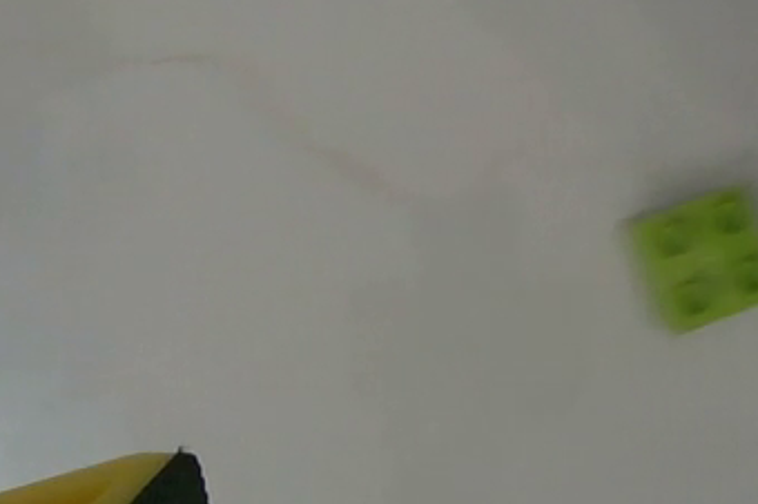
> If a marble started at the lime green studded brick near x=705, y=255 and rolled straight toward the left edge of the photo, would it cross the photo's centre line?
yes
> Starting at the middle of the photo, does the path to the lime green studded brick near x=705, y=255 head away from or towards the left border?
away from
